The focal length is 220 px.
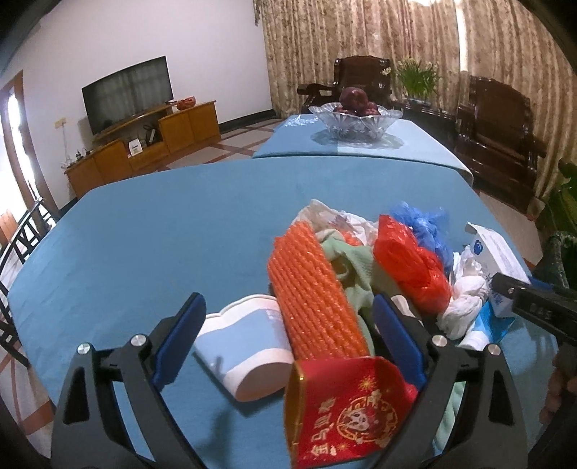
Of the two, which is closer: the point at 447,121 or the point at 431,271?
the point at 431,271

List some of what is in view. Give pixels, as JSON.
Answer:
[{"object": "orange mesh roll", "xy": [310, 289]}]

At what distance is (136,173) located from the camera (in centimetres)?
207.5

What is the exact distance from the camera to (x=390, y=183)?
367mm

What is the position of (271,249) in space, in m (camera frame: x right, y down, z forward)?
(-0.023, 0.016, 0.269)

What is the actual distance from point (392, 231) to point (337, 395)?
0.130 m

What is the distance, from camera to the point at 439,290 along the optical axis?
0.147 metres

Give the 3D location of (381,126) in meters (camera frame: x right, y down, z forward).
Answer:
(0.242, -0.295, 0.504)

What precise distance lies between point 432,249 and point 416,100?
206.4cm

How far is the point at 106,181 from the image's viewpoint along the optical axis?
181.0cm

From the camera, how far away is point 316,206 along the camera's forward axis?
0.214m

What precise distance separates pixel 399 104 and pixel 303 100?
183.0cm

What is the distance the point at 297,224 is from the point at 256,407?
6.53 inches

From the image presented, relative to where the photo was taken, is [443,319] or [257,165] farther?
[257,165]

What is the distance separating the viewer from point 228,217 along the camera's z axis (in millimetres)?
333

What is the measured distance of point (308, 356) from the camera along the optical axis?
135mm

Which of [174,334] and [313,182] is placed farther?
[313,182]

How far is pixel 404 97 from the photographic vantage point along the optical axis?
194.3 centimetres
